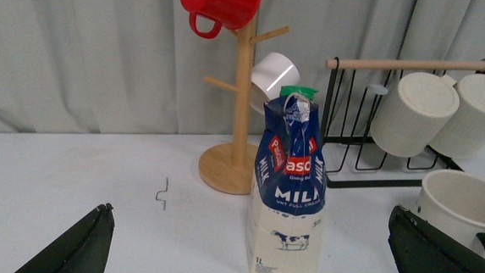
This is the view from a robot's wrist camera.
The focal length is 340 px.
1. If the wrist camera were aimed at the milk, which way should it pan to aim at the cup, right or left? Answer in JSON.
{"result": "right"}
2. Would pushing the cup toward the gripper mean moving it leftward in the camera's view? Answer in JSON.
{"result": "yes"}
